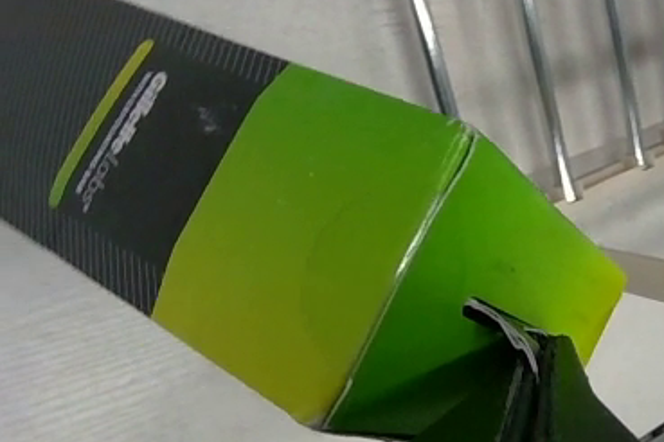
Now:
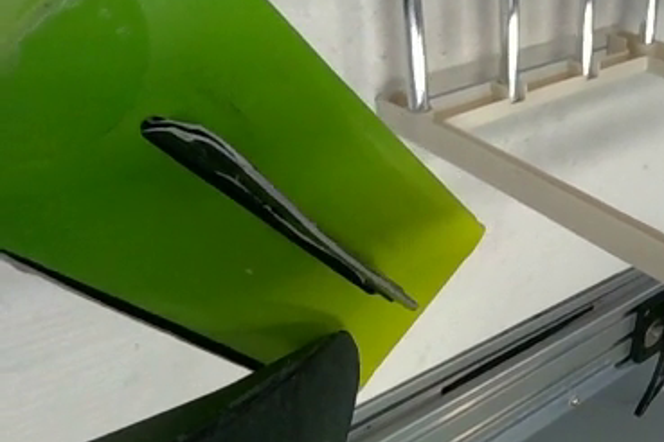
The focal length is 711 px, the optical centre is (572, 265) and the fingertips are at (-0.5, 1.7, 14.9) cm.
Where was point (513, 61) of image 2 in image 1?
[564, 166]
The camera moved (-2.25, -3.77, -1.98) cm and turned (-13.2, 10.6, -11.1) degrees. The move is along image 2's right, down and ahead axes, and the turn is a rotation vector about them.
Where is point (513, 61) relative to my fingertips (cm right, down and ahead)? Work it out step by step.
Same point in image 1: (564, 166)
Lens distortion: small
With the camera's turn undone = (564, 166) rotated by (13.2, -10.6, 11.1) degrees = (464, -26)
Parallax in y = -26 - 61 = -87 px
Pixels from centre = -26 - 265 = -291 px
Depth = (focal length * move down - pixels from centre * move ahead) / parallax = (711 * (-3.77) - (-291) * (-1.98)) / (-87) = (-2680.47 - 576.18) / (-87) = -3256.65 / (-87) = 37.4 cm
Right of the camera = (x - centre x) * depth / focal length = (513 - 572) * 37.4 / 711 = -3.1 cm
Down from the camera = (y - centre y) * depth / focal length = (61 - 265) * 37.4 / 711 = -10.7 cm
From the fingertips = (right, down, depth) - fingertips = (-3.1, -10.7, 37.4) - (-0.5, 1.7, 14.9) = (-2.6, -12.4, 22.5) cm
If I closed now, would that point be between the fingertips? no
